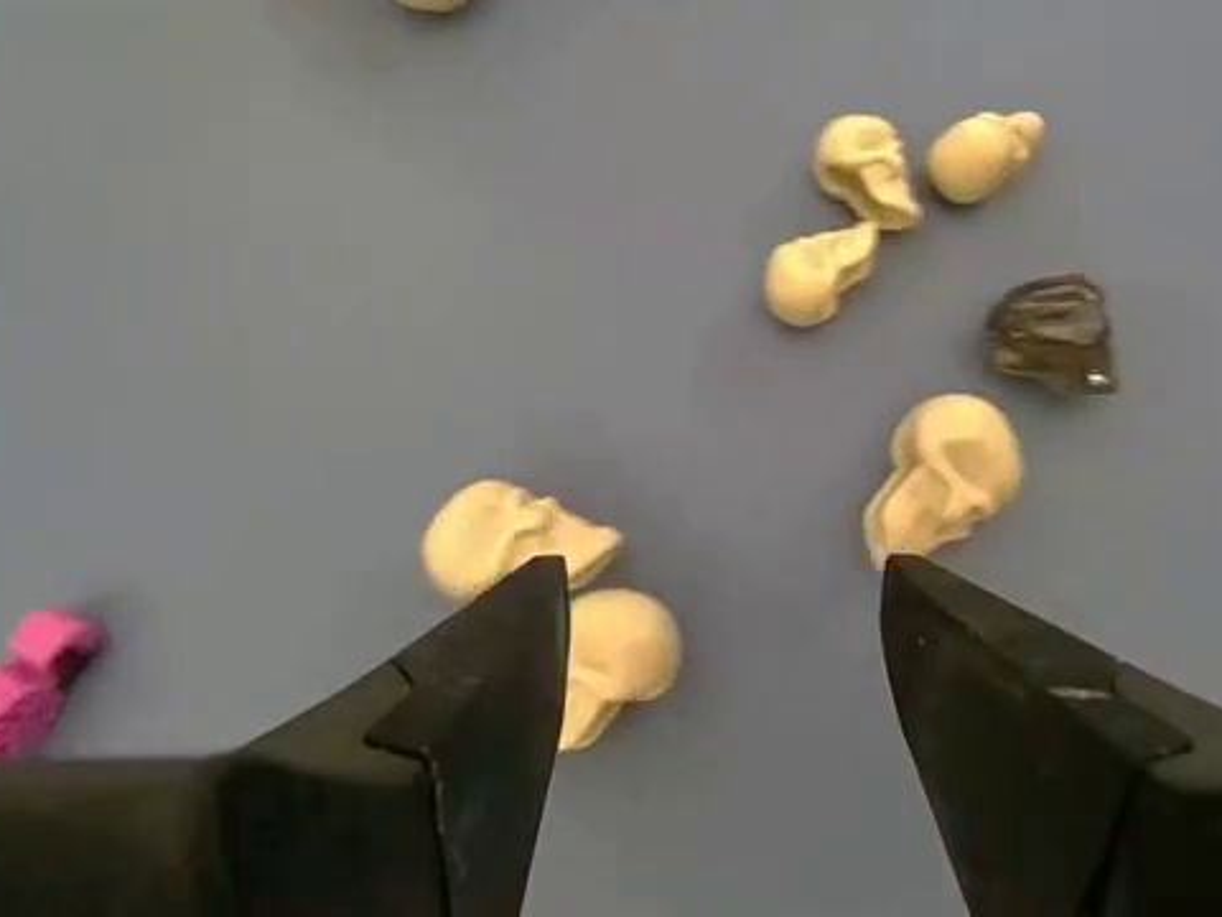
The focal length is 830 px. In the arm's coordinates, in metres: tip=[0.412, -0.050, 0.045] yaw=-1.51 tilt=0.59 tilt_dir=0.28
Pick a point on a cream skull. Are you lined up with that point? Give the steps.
Cream skull: pixel (948, 487)
Going straight down, the gripper lands at: (744, 608)
Gap right in the picture: about 0.035 m
Gap up in the picture: about 0.019 m
Picture right, in the arm's axes = (cos(yaw), sin(yaw)) = (cos(-1.51), sin(-1.51)) = (0.061, -0.998)
Picture up, in the arm's axes = (-sin(yaw), cos(yaw)) = (0.998, 0.061)
Move = gap right * picture right + gap up * picture up = 0.035 * (0.061, -0.998) + 0.019 * (0.998, 0.061) = (0.021, -0.034) m
New position = tip + move = (0.412, -0.050) + (0.021, -0.034) = (0.433, -0.084) m
Distance to move = sqrt(0.021^2 + (-0.034)^2) = 0.040 m
Lined up (within 0.02 m)? 0.040 >= 0.02, so no
